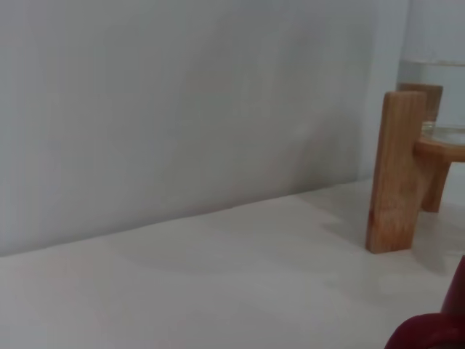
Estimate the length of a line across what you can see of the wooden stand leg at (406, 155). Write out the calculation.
Actual span ≈ 14.1 cm
Opposite edges: (395, 250), (415, 91)
Span in the image = √((415 − 395)² + (250 − 91)²) = 160 px
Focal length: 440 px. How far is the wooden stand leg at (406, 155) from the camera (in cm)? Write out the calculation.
Depth = focal length × actual span / span in the image = 440 × 14.1 / 160 = 38.8 cm
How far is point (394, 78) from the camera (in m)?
0.596
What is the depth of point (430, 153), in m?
0.363
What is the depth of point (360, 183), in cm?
59.4
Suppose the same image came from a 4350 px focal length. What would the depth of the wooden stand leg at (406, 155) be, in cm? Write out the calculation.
Depth = focal length × actual span / span in the image = 4350 × 14.1 / 160 = 383.3 cm
